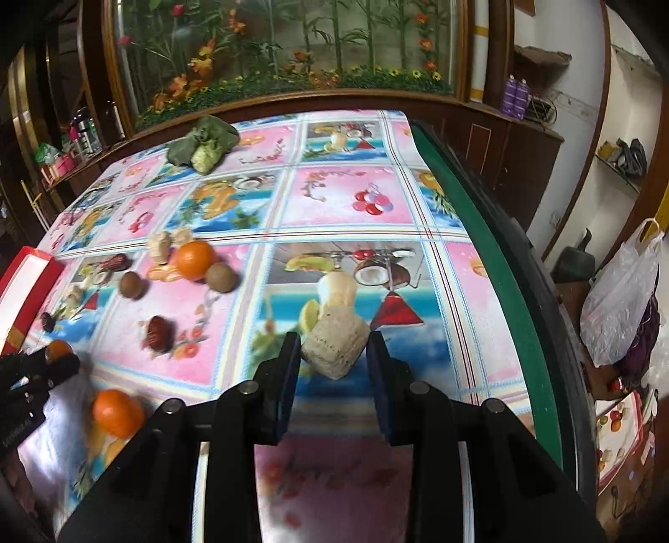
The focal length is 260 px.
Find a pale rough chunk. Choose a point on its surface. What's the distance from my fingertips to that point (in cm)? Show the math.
Where the fingertips would meet: at (333, 346), depth ≈ 12.9 cm
Pale rough chunk: at (338, 338), depth ≈ 10.6 cm
Forward = object depth - fingertip depth = 10.6 - 12.9 = -2.3 cm
Right of the fingertips ≈ 0.2 cm
Down from the fingertips ≈ -1.0 cm
Total distance = √(forward² + right² + down²) = √((-2.3)² + 0.2² + (-1.0)²) = 2.5 cm
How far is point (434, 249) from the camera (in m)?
0.20
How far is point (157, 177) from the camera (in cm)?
36.8
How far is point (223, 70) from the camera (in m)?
0.87
